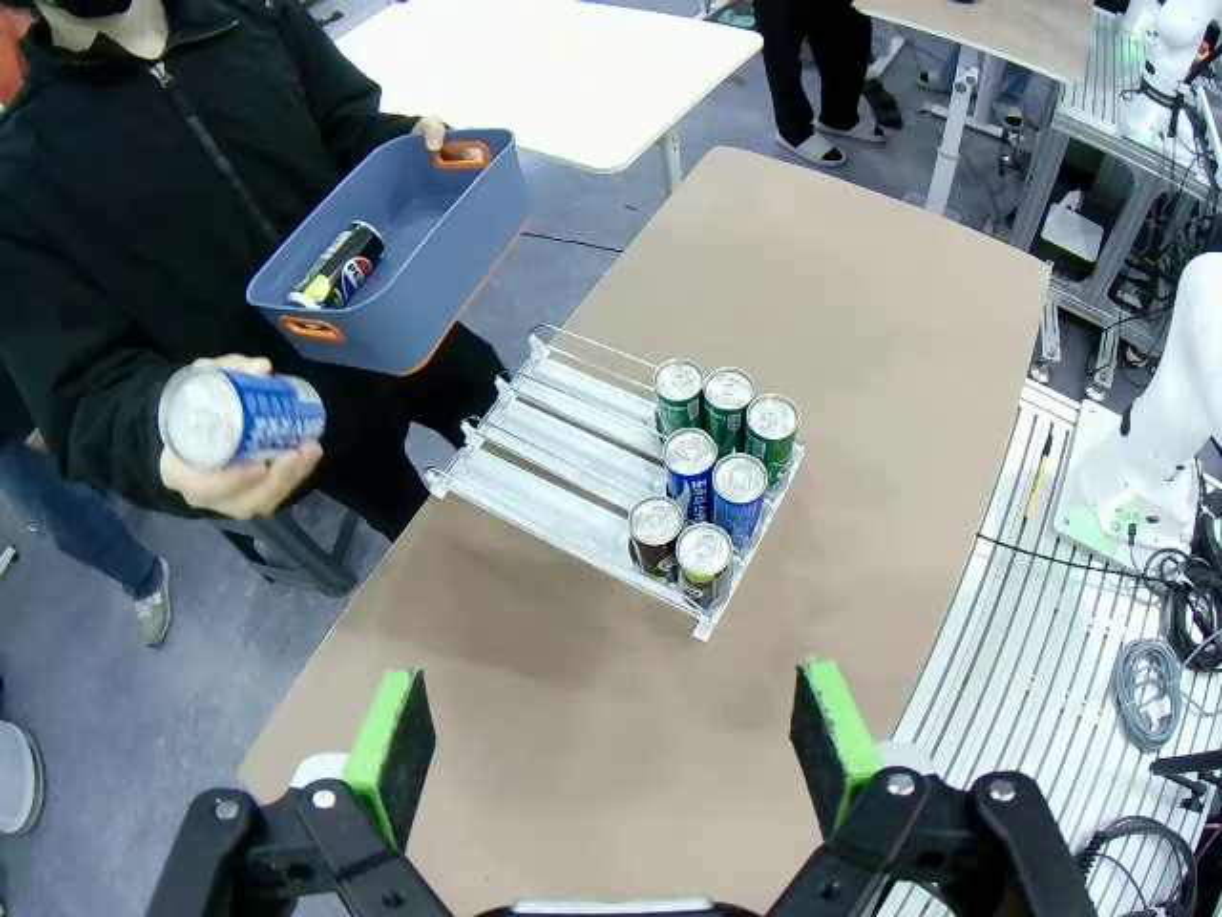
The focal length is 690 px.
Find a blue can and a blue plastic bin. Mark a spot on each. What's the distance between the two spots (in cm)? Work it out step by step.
Blue can: pixel (739, 476), depth ≈ 62.7 cm
Blue plastic bin: pixel (401, 306), depth ≈ 57.6 cm
Offset in the image plane ≈ 33.9 cm
Depth offset = 62.7 - 57.6 = 5.1 cm
Total distance = √(offset in the image plane² + depth offset²) = √(33.9² + 5.1²) = 34.3 cm
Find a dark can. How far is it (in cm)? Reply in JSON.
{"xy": [350, 258], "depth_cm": 64.9}
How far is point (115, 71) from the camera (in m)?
0.459
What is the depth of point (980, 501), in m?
0.732
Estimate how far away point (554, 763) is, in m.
0.656
